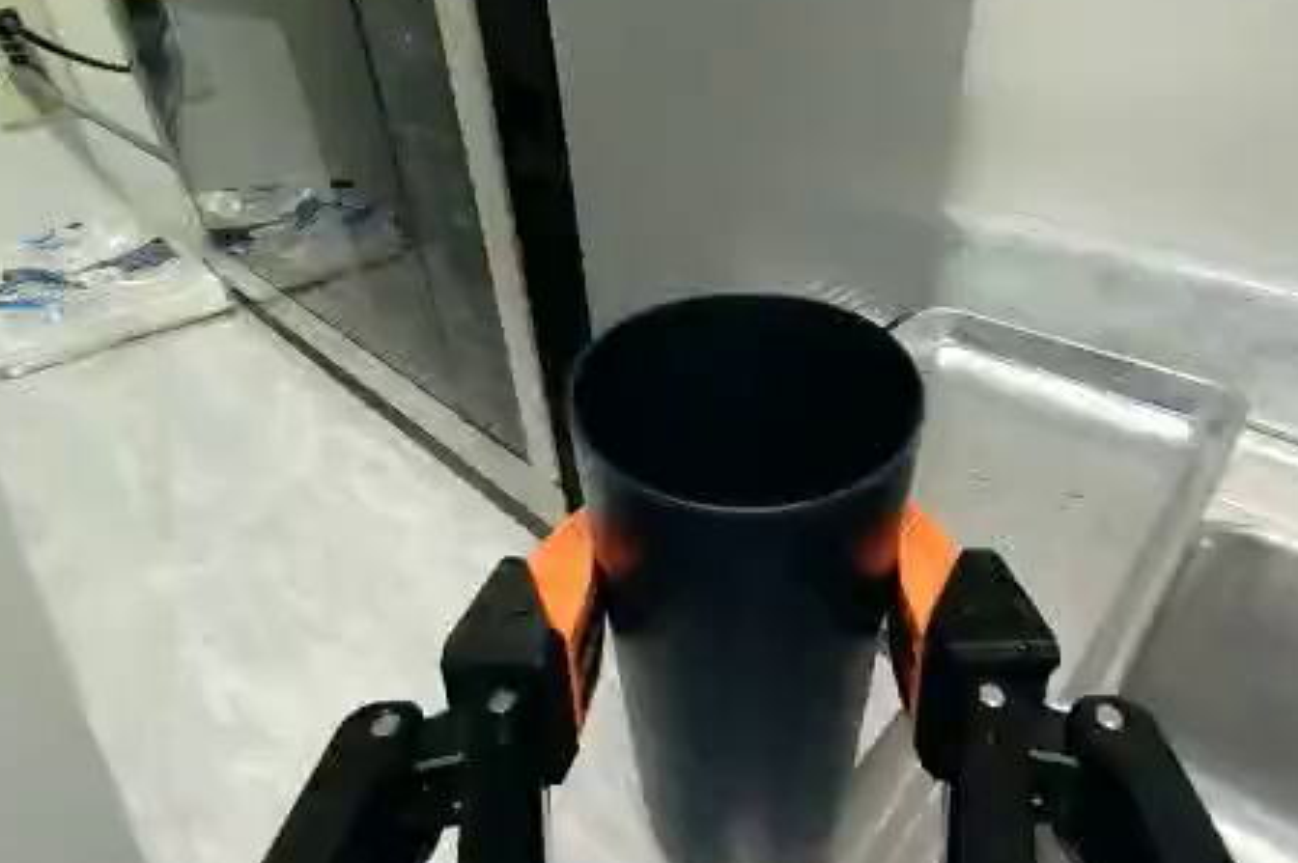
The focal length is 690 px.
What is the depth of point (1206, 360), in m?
0.490
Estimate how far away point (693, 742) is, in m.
0.169
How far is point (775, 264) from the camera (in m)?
0.396
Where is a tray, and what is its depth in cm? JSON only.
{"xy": [1070, 459], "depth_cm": 44.4}
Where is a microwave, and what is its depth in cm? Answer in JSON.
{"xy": [511, 68], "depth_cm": 23.5}
